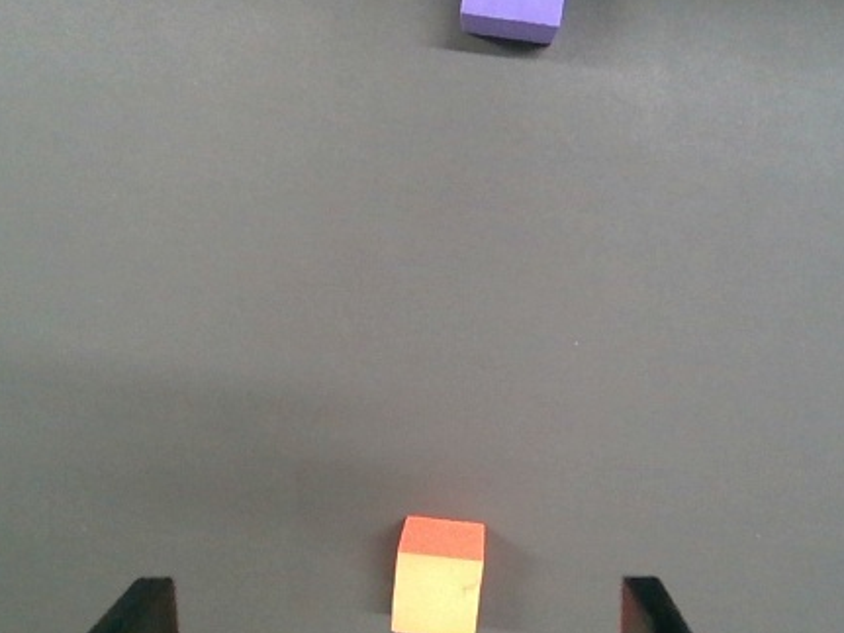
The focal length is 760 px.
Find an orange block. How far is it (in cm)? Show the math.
Location: (439, 567)
Edge pixels: (397, 574), (481, 582)
Size in pixels = √((481 - 397)² + (582 - 574)²) = 84 px
Actual size ≈ 5.8 cm
Distance = focal length × actual size / size in pixels = 760 × 5.8 / 84 = 52.5 cm
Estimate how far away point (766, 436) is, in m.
0.550
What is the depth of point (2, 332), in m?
0.576
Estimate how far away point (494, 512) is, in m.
0.575
